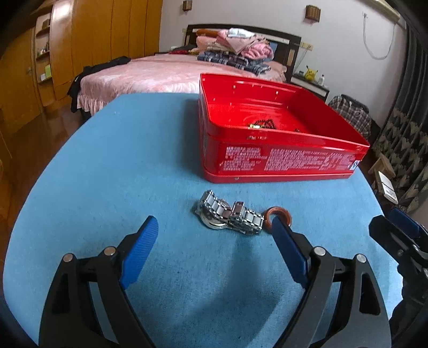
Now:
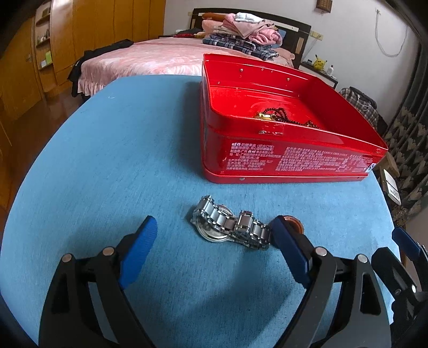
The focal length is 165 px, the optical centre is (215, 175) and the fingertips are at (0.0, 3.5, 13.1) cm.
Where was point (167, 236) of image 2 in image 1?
[175, 227]
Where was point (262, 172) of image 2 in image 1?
[253, 172]
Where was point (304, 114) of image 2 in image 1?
[292, 124]
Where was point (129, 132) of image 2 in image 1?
[135, 144]
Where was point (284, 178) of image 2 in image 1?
[273, 177]
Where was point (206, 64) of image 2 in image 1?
[203, 83]
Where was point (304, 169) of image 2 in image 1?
[289, 168]
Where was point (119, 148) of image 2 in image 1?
[127, 158]
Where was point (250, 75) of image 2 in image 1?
[243, 92]
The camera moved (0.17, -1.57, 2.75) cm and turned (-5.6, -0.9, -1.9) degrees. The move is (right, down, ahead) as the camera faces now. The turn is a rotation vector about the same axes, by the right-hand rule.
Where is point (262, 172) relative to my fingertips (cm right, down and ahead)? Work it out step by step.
Match in image 1: (253, 172)
Lens distortion: small
With the camera's turn undone = (253, 172) rotated by (5.6, 0.9, 1.9) degrees = (256, 157)
Disparity in y = 157 - 172 = -15 px
Pixels from centre = 157 - 175 = -18 px
Depth = (focal length × move down - pixels from centre × move ahead) / disparity = (165 × (-1.57) - (-18) × 2.75) / (-15) = (-259.05 - (-49.5)) / (-15) = -209.55 / (-15) = 14.0 cm
Right of the camera = (x - centre x) × depth / focal length = (262 - 215) × 14.0 / 165 = 4.0 cm
Down from the camera = (y - centre y) × depth / focal length = (172 - 175) × 14.0 / 165 = -0.3 cm
From the fingertips = (right, down, depth) - fingertips = (4.0, -0.3, 14.0) - (0.0, 3.5, 13.1) = (4.0, -3.8, 0.9) cm
Between the fingers? no
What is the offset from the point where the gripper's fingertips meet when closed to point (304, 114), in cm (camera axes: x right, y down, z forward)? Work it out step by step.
Match in image 1: (292, 124)
Lens distortion: too large to triangulate
Depth by eye ≈ 26.6 cm
Right of the camera ≈ 16.9 cm
Down from the camera ≈ -11.7 cm
From the fingertips = (right, down, depth) - fingertips = (16.9, -11.7, 26.6) - (0.0, 3.5, 13.1) = (16.9, -15.2, 13.5) cm
Between the fingers? no
